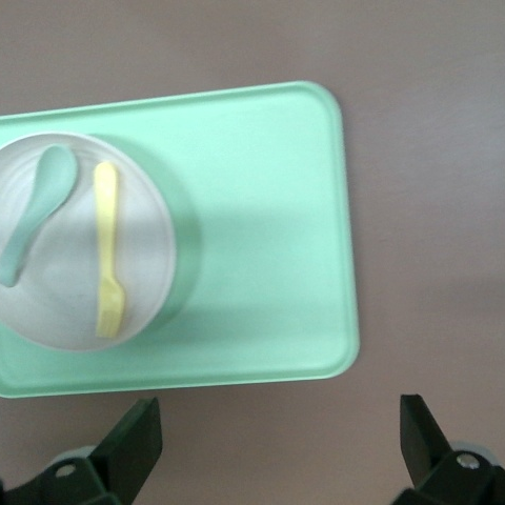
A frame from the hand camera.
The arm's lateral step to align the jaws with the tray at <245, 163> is 4 cm left.
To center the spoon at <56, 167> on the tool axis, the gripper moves 21 cm left and 11 cm up.
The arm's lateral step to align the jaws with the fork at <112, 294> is 17 cm left.
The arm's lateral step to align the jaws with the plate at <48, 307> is 24 cm left.
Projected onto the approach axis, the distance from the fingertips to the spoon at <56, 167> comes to 21 cm.
